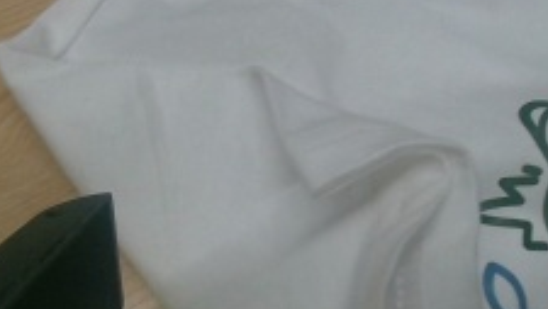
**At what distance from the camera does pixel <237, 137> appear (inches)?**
approximately 6.0 in

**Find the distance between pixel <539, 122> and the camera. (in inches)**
approximately 6.1 in

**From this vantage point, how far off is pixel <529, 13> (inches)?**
approximately 7.0 in

